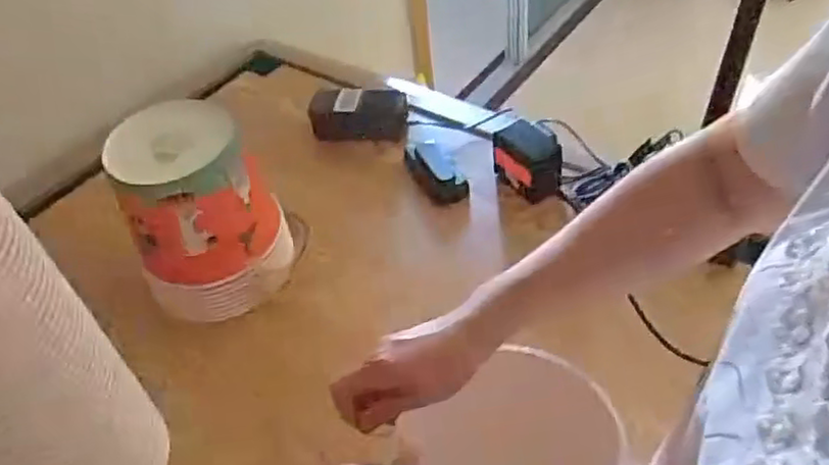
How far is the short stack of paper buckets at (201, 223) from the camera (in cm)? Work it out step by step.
Edge pixels: (133, 114), (256, 305)
Physical size ≈ 24.8 cm
Apparent size = sqrt((256 - 133)^2 + (305 - 114)^2) = 227 px
Focal length ≈ 690 px
Distance = focal length * physical size / apparent size = 690 * 24.8 / 227 = 75.4 cm
